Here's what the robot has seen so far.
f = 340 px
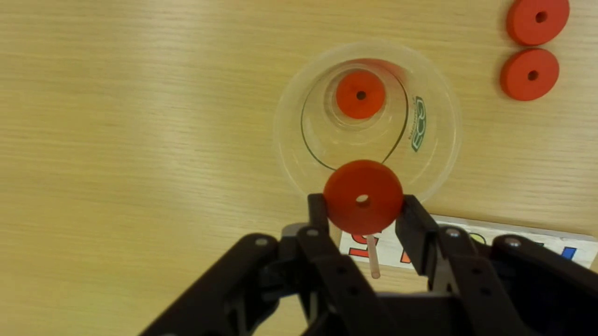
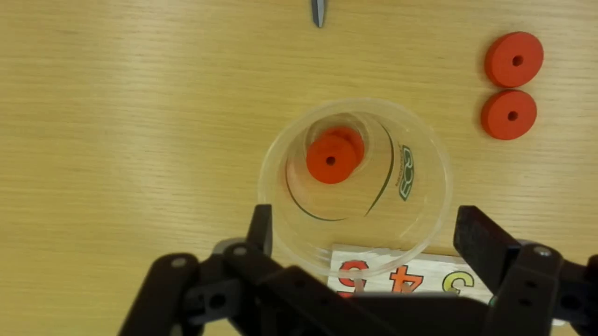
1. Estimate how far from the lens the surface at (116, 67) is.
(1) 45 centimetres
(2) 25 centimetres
2
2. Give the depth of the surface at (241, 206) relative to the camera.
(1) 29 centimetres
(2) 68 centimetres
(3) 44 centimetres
1
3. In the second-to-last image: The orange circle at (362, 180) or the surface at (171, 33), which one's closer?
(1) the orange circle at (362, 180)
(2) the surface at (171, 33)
1
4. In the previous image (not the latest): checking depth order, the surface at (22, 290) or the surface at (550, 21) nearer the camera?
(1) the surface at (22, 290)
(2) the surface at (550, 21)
2
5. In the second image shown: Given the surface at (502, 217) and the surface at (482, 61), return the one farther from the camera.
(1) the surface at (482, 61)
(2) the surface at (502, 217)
2
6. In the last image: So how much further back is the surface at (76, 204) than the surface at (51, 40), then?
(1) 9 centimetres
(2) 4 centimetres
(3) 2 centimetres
2
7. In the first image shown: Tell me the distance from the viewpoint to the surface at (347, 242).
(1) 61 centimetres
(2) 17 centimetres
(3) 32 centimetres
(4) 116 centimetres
3
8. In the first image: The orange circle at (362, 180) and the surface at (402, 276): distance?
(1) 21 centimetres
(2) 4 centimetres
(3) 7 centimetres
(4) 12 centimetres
1
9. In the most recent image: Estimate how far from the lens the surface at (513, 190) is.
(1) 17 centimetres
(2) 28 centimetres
2
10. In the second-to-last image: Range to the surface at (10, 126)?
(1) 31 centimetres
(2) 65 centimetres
1
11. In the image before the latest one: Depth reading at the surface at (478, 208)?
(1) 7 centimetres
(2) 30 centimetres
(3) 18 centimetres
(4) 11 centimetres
2
